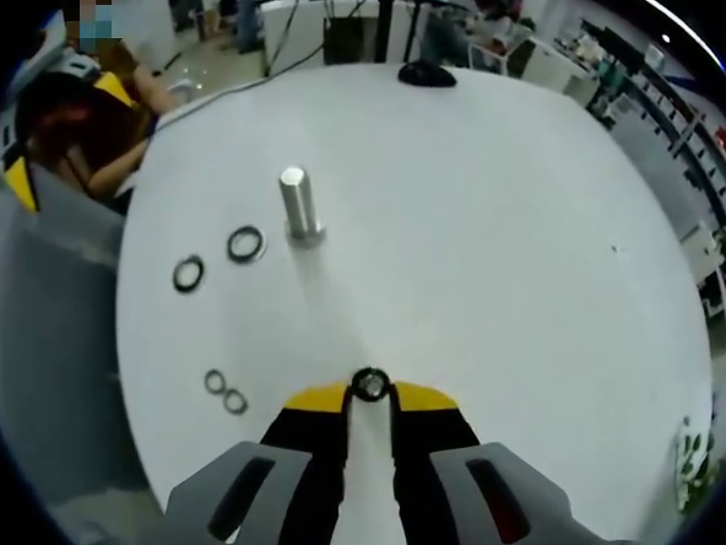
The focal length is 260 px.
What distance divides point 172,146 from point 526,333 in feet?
1.537

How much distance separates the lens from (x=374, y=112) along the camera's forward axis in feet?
0.968

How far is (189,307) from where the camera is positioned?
0.175m

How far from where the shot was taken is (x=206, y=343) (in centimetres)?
16.5

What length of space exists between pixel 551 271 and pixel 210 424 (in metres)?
0.326

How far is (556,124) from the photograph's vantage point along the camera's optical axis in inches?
14.77

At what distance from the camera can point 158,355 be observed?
0.155 meters

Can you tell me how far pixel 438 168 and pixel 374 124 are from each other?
0.329 feet

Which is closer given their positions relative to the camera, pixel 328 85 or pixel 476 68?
pixel 328 85

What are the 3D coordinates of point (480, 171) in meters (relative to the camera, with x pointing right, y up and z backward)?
(0.134, 0.116, -0.261)

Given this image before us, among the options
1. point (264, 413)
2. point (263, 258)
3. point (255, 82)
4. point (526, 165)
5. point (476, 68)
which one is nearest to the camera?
point (264, 413)

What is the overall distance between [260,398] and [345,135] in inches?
10.73

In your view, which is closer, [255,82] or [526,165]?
[526,165]

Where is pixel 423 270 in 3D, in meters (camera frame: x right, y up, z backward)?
(0.048, 0.001, -0.202)

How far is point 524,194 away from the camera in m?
0.253

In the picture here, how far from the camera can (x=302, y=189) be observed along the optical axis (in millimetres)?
152

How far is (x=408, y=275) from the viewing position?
0.199m

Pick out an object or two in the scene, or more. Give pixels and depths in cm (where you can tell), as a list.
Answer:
- small upright bolt (370, 384)
- large bolt (297, 205): 16.3 cm
